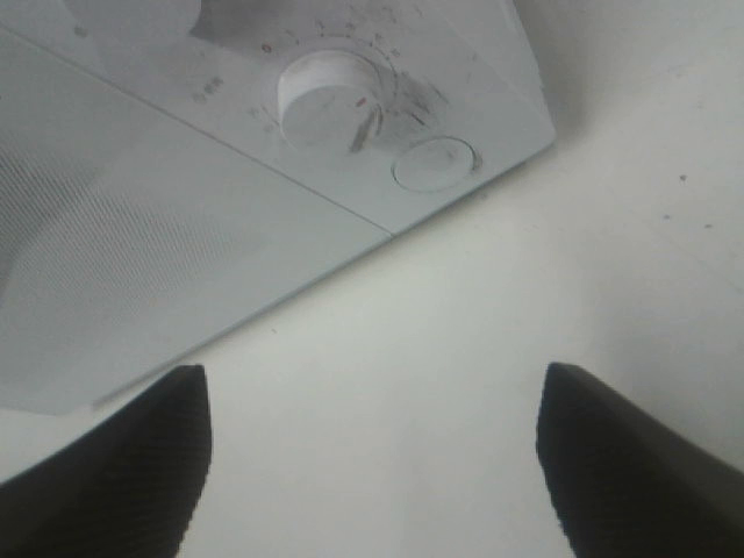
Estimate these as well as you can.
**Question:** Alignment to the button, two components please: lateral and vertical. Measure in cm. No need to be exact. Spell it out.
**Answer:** right by three centimetres and up by two centimetres

